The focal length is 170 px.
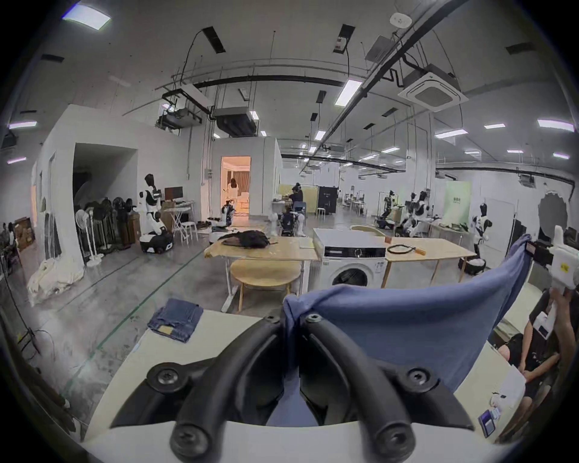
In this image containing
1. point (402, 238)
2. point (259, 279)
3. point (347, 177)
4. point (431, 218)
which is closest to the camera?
point (259, 279)

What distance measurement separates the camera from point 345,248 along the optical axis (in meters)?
1.335

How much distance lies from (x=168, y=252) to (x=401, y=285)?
4.318 meters

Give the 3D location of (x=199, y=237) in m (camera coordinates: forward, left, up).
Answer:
(3.959, 2.281, -0.142)

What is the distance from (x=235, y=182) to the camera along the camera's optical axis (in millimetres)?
6213

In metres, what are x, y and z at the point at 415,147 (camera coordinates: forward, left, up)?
(4.851, -4.772, 3.209)

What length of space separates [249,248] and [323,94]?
271.70 inches

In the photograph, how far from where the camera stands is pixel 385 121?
21.160 feet

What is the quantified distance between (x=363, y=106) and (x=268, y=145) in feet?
15.070

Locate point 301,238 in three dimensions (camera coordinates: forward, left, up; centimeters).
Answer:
(186.3, -12.6, -7.1)

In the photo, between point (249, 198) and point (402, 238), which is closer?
point (402, 238)

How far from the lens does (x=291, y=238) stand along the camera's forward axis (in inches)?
72.98

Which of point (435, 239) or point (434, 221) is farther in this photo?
point (434, 221)

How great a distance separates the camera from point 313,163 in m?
7.517

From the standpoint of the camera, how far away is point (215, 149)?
18.048 feet

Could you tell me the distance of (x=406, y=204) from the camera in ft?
15.331

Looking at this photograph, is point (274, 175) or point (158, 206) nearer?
point (158, 206)

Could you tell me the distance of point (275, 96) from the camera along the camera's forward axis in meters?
5.621

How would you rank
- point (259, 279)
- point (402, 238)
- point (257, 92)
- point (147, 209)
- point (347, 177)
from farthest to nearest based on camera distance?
1. point (347, 177)
2. point (257, 92)
3. point (147, 209)
4. point (402, 238)
5. point (259, 279)

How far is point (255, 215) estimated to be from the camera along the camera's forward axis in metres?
6.219

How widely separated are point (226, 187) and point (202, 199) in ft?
4.040

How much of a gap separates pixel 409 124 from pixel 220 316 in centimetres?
808.4

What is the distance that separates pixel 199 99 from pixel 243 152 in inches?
111.58
